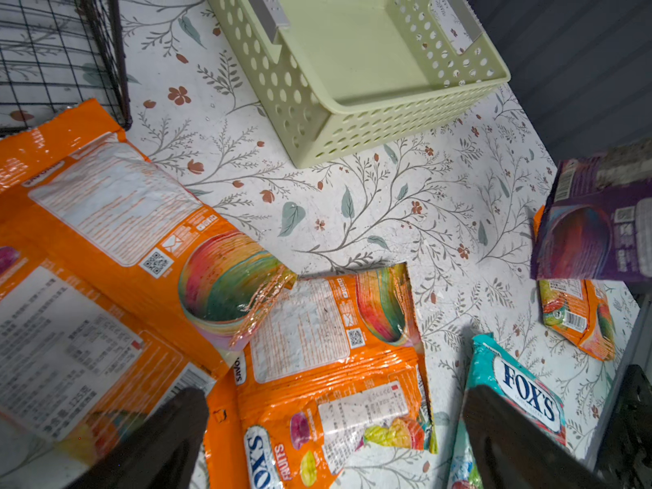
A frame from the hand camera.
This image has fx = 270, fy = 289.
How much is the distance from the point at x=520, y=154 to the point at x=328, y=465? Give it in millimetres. 512 millimetres.
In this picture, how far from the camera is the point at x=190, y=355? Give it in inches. 5.7 inches.
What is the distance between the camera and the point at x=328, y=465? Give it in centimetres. 16.4 centimetres.
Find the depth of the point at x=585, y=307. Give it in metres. 0.342 metres.
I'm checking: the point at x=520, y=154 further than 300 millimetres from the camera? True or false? True.
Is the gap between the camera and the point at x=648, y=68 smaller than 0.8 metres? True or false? True.
